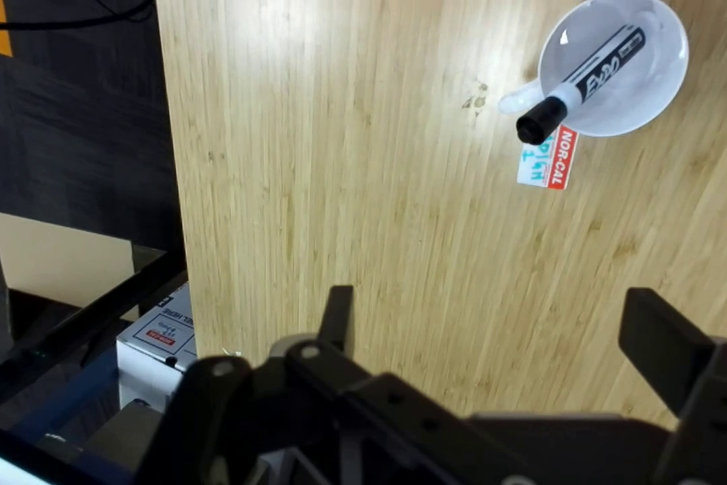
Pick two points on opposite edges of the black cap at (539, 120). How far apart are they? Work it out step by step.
Physical size: about 2.9 cm
Endpoints: (520, 140), (560, 100)
Size in pixels = sqrt((560 - 520)^2 + (140 - 100)^2) = 57 px
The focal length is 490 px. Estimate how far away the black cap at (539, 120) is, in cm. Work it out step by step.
Distance = focal length * physical size / size in pixels = 490 * 2.9 / 57 = 24.9 cm
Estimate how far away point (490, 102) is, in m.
0.368
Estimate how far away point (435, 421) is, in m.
0.086
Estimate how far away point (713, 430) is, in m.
0.084
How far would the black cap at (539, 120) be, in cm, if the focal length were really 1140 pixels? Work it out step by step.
Distance = focal length * physical size / size in pixels = 1140 * 2.9 / 57 = 58.0 cm
